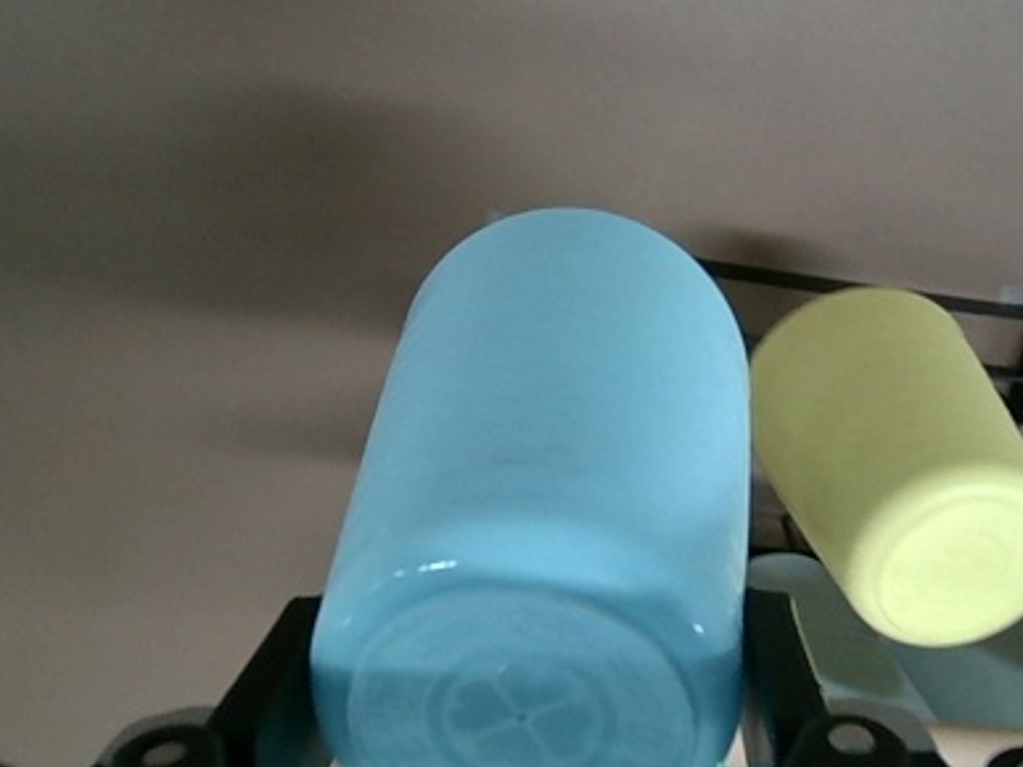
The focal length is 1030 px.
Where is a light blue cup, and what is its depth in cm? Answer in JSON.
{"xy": [524, 651], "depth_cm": 12.2}
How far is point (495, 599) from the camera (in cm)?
11.9
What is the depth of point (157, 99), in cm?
34.5
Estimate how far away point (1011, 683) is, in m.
0.322
